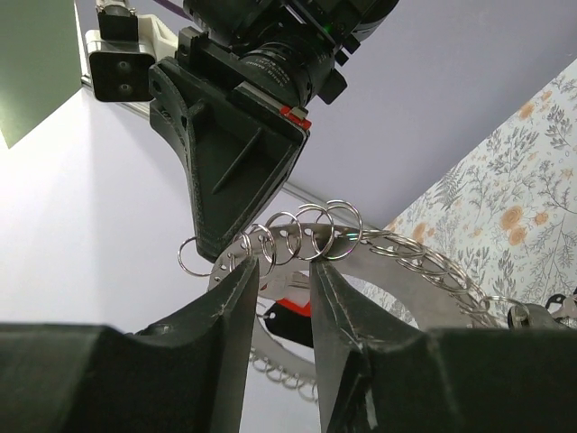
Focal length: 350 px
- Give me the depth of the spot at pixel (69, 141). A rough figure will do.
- 87 cm
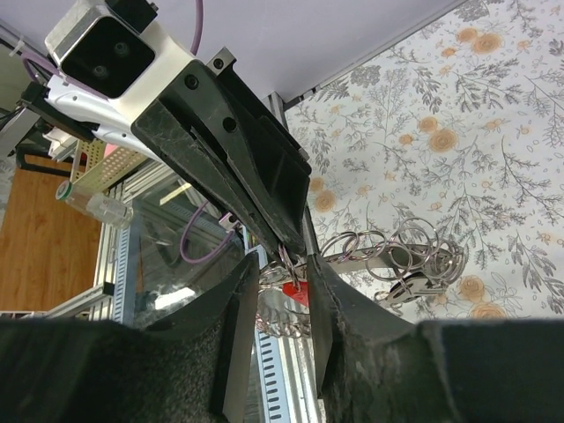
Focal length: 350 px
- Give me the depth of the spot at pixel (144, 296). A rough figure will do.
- 73 cm
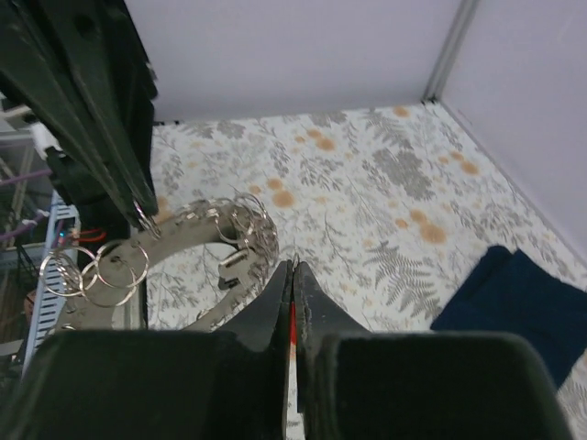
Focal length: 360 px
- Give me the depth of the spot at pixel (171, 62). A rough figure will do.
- 70 cm
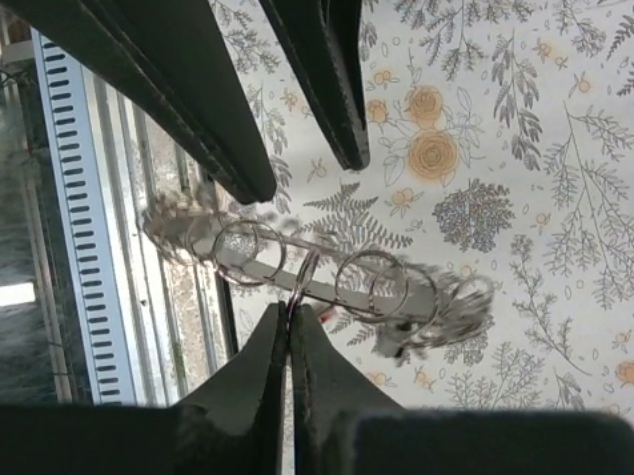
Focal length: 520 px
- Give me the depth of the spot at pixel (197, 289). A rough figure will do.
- 45 cm
